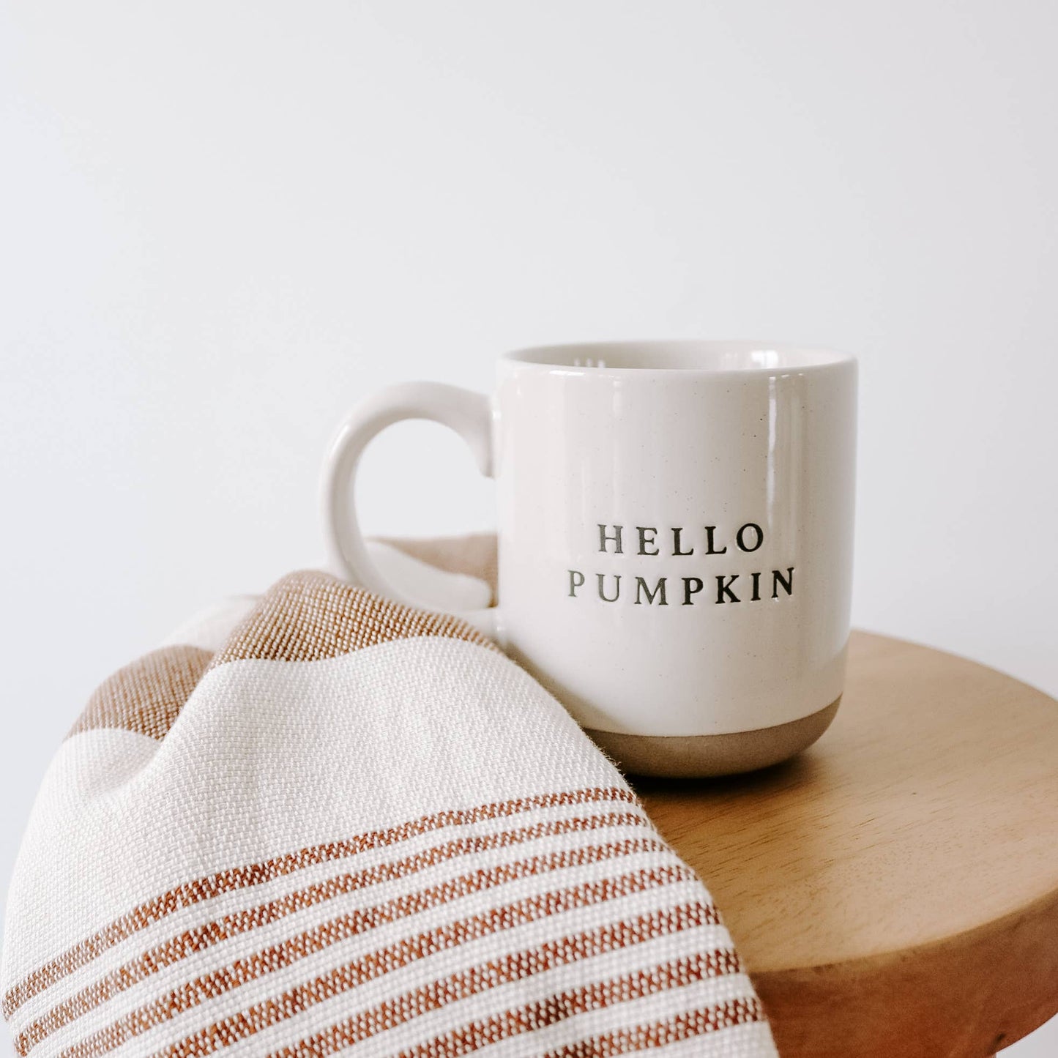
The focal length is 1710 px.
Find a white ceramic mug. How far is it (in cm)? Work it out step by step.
Location: (659, 537)
Edge pixels: (409, 384), (841, 676)
Size in pixels = sqrt((841 - 409)**2 + (676 - 384)**2) = 521 px
Physical size ~ 12.0 cm
Distance from the camera = focal length * physical size / size in pixels = 1710 * 12.0 / 521 = 39.4 cm
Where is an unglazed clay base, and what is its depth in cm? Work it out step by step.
Location: (713, 747)
Edge pixels: (611, 758), (829, 724)
Size in pixels = sqrt((829 - 611)**2 + (758 - 724)**2) = 221 px
Physical size ~ 5.2 cm
Distance from the camera = focal length * physical size / size in pixels = 1710 * 5.2 / 221 = 40.2 cm
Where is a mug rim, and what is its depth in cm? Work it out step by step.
Location: (677, 358)
Edge pixels: (499, 358), (855, 358)
Size in pixels = 855 - 499 = 356 px
Physical size ~ 9.3 cm
Distance from the camera = focal length * physical size / size in pixels = 1710 * 9.3 / 356 = 44.7 cm
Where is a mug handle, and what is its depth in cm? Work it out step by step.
Location: (348, 458)
Edge pixels: (361, 585), (427, 382)
Size in pixels = sqrt((427 - 361)**2 + (585 - 382)**2) = 213 px
Physical size ~ 5.4 cm
Distance from the camera = focal length * physical size / size in pixels = 1710 * 5.4 / 213 = 43.4 cm
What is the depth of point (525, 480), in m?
0.407
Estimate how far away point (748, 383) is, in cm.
38.1
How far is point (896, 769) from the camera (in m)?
0.423
